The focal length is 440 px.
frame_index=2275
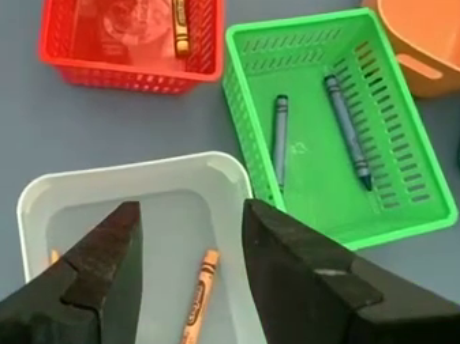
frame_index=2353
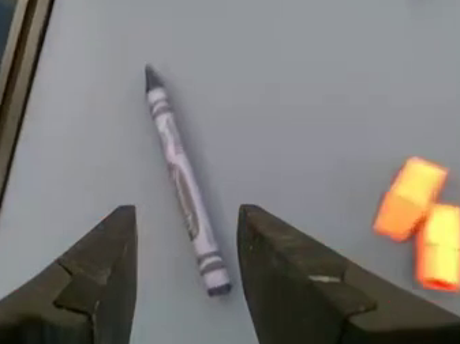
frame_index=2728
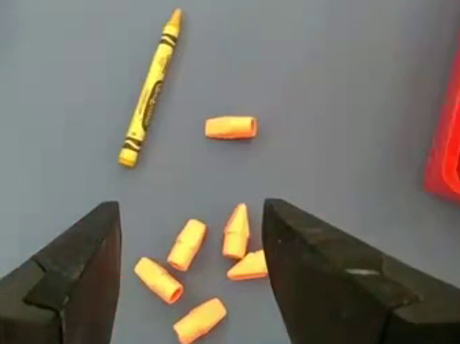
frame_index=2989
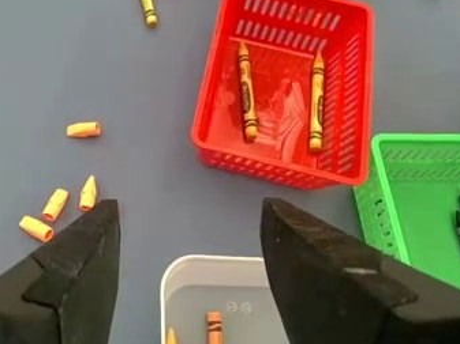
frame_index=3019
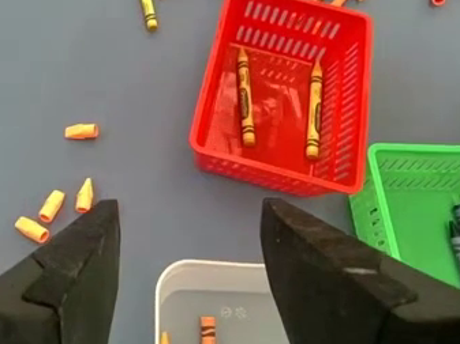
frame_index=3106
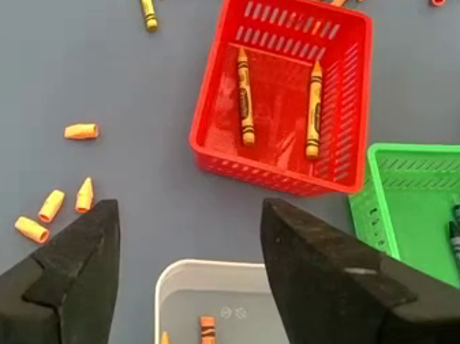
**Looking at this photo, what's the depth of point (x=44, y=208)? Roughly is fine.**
Estimated at 29 cm.

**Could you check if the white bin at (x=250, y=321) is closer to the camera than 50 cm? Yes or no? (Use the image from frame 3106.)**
Yes.

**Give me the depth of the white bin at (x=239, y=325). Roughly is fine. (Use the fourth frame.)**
30 cm.

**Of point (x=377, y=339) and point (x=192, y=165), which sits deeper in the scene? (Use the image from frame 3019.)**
Point (x=192, y=165), I'd say.

